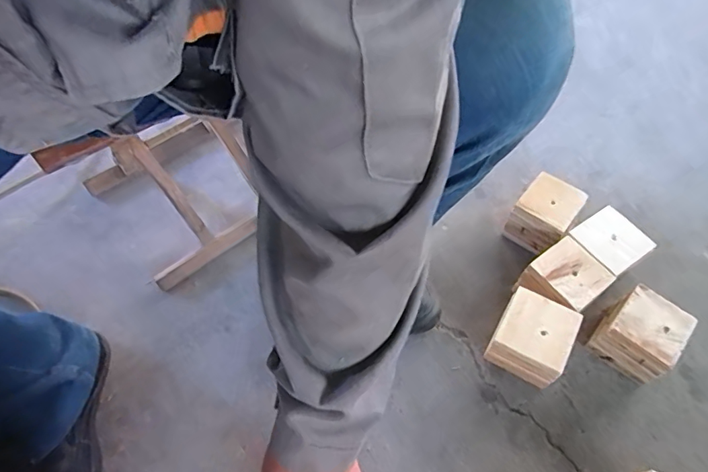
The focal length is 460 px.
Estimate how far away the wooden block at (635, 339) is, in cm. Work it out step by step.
Edges: (607, 313), (679, 358)
Actual size: about 12.3 cm
Size in pixels = sqrt((679 - 607)^2 + (358 - 313)^2) = 85 px
Distance from the camera = focal length * actual size / size in pixels = 460 * 12.3 / 85 = 66.6 cm
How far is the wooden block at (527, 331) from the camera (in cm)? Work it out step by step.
Edges: (552, 300), (516, 376)
Actual size: about 11.7 cm
Size in pixels = sqrt((552 - 516)^2 + (376 - 300)^2) = 84 px
Distance from the camera = focal length * actual size / size in pixels = 460 * 11.7 / 84 = 64.1 cm
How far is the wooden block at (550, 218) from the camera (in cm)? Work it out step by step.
Edges: (564, 181), (521, 247)
Actual size: about 13.1 cm
Size in pixels = sqrt((564 - 521)^2 + (247 - 181)^2) = 79 px
Distance from the camera = focal length * actual size / size in pixels = 460 * 13.1 / 79 = 76.3 cm
